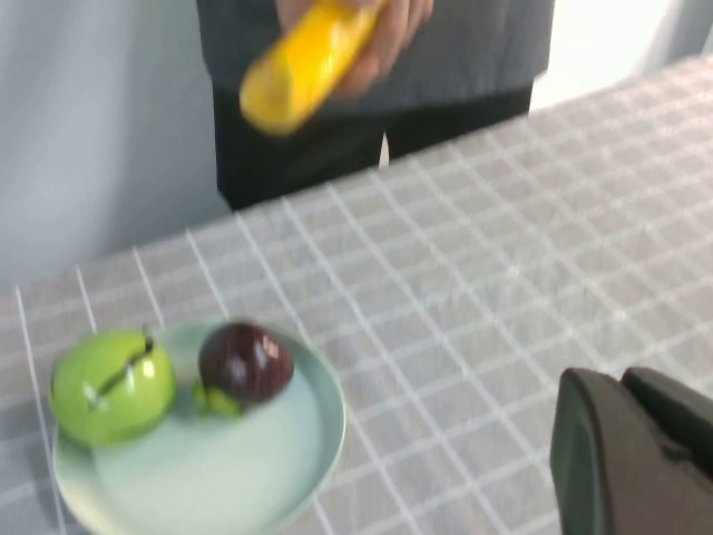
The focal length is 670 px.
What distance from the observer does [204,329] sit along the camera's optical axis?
48.7cm

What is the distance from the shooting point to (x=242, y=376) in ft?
1.395

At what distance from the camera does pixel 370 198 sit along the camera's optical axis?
24.74 inches

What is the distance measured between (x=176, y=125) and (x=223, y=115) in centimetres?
10.1

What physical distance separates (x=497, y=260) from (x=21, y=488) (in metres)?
0.397

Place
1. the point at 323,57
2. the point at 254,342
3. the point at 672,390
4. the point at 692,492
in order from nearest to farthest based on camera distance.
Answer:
the point at 692,492 < the point at 672,390 < the point at 323,57 < the point at 254,342

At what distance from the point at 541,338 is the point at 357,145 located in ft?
1.055

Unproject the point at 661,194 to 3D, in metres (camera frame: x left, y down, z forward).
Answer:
(-0.307, -0.088, 0.678)

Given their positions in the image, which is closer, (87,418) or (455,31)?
(87,418)

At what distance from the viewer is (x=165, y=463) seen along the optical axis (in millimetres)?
428

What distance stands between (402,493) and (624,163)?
0.463m

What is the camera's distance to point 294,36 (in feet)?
1.124

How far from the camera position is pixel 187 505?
0.408 meters

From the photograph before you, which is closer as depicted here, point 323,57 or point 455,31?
point 323,57

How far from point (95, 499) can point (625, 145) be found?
0.625m

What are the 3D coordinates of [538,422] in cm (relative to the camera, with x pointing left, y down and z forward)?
(-12.8, 9.7, 46.7)

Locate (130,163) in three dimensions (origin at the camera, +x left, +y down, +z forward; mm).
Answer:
(255, -137, 781)

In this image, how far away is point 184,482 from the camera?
16.54 inches

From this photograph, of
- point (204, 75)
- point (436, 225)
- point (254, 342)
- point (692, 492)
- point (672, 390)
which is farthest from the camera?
point (204, 75)

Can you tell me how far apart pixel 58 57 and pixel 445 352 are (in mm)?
473

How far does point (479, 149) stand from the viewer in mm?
719

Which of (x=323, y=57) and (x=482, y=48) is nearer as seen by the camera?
(x=323, y=57)

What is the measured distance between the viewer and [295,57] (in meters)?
0.331
